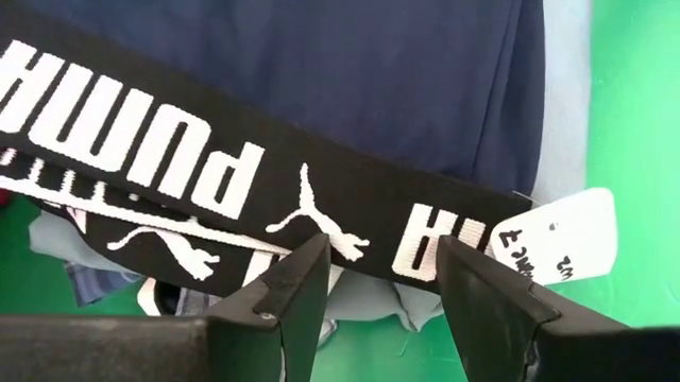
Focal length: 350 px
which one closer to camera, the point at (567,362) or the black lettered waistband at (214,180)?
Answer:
I'd say the point at (567,362).
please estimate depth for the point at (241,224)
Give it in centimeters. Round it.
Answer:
11 cm, roughly.
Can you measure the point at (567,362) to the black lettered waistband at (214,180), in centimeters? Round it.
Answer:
It's about 10 cm.
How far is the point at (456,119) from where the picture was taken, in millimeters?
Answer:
Close to 140 mm.
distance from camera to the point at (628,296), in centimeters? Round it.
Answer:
I'd estimate 14 cm.
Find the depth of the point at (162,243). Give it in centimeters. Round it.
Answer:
Around 11 cm.
